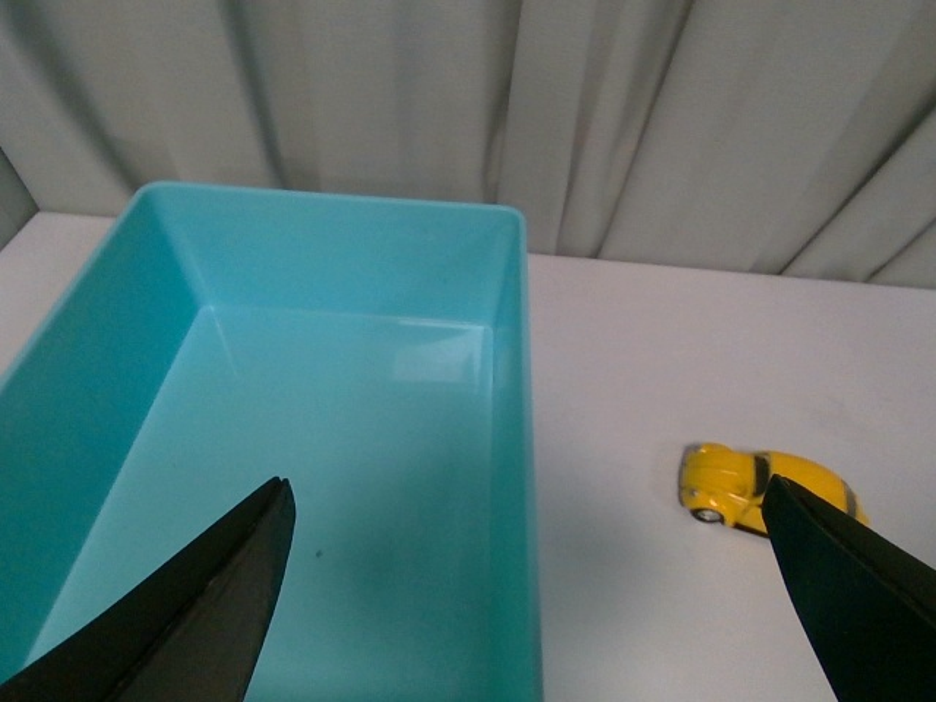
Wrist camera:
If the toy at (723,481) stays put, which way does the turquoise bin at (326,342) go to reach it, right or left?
right

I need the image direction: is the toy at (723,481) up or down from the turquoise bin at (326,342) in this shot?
down

